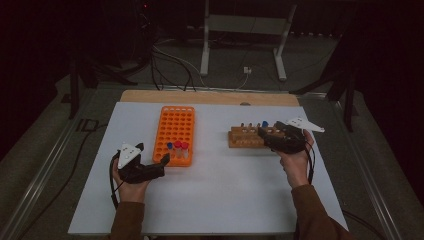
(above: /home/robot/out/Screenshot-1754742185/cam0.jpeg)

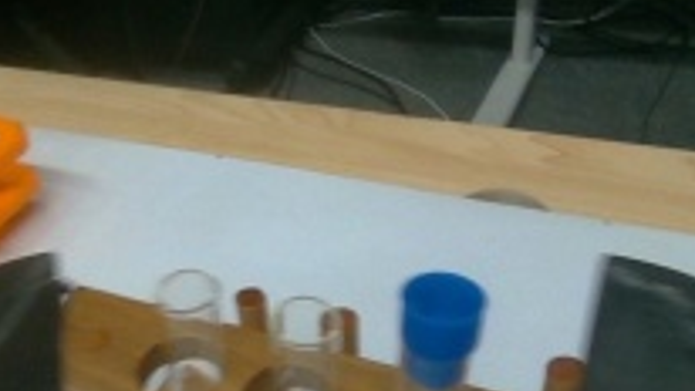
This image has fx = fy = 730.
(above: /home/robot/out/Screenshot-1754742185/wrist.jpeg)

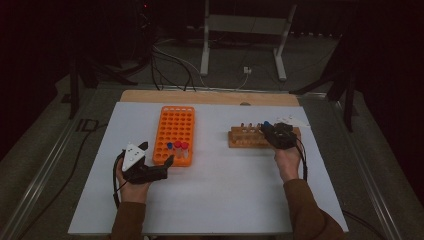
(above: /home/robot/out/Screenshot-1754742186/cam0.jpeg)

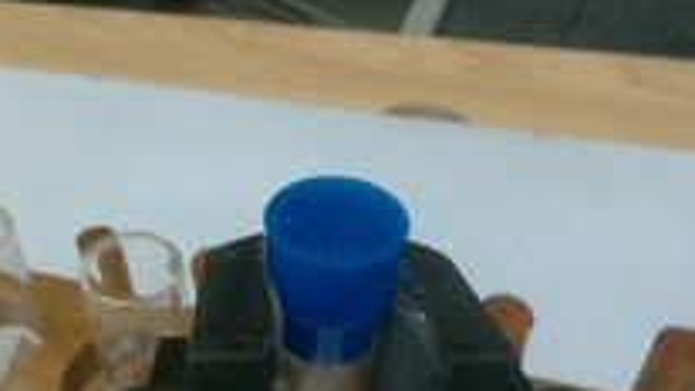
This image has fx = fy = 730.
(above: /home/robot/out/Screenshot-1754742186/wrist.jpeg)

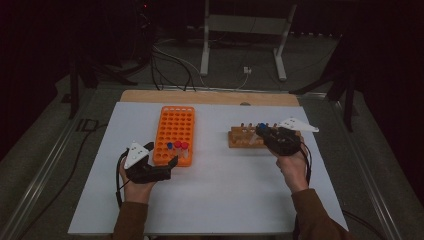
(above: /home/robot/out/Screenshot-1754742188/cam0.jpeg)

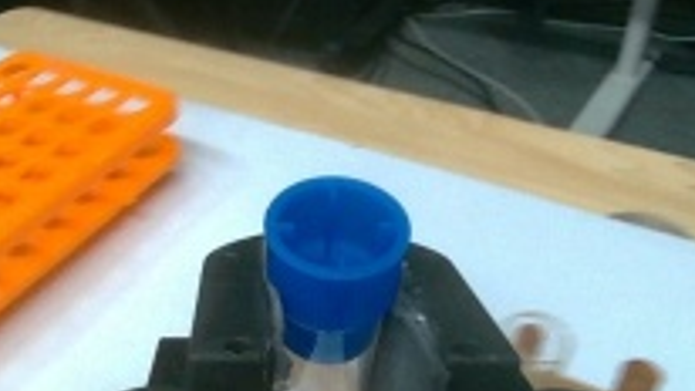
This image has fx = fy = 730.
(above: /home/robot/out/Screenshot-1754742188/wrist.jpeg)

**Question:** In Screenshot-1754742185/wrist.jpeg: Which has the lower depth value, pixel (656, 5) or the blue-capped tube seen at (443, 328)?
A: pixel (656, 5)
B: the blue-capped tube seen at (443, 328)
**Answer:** B

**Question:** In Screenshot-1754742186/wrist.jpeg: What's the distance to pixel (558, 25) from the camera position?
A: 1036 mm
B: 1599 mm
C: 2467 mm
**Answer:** B

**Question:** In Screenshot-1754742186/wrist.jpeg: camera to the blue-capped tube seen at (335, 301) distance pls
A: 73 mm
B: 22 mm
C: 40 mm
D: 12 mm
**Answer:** A

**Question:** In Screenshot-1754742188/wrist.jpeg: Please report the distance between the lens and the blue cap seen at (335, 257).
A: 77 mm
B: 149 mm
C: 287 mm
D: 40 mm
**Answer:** A

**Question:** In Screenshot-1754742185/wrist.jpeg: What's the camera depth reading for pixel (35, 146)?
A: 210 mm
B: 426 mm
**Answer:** B

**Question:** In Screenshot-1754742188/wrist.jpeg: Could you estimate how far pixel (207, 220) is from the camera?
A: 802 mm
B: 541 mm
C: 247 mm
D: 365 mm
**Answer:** D

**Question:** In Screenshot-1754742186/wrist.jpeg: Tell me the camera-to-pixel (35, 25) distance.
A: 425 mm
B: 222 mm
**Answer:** A

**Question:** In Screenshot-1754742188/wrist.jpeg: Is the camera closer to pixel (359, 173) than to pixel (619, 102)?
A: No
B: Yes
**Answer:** B

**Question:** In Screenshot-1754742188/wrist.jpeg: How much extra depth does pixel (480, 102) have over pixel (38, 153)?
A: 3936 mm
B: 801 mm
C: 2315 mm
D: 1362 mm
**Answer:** D

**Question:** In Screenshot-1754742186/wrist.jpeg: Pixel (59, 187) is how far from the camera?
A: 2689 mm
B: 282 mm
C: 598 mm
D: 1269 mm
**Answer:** B

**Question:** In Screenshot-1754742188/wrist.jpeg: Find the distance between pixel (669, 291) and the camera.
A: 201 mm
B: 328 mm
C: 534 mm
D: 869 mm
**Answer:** B

